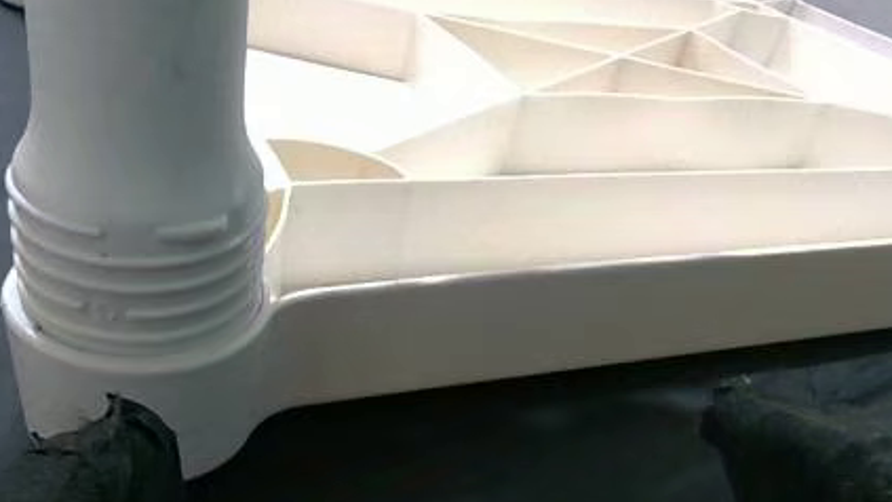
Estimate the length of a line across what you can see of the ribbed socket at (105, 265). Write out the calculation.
True size ≈ 4.2 cm
Opposite edges: (15, 258), (259, 277)
Size in pixels = √((259 − 15)² + (277 − 258)²) = 245 px
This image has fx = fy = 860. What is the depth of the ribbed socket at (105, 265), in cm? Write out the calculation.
Depth = focal length × true size ÷ size in pixels = 860 × 4.2 ÷ 245 = 14.7 cm
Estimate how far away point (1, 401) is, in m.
0.211
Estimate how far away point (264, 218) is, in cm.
15.5
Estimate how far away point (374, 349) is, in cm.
19.4
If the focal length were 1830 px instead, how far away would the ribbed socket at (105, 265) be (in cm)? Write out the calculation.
Depth = focal length × true size ÷ size in pixels = 1830 × 4.2 ÷ 245 = 31.4 cm
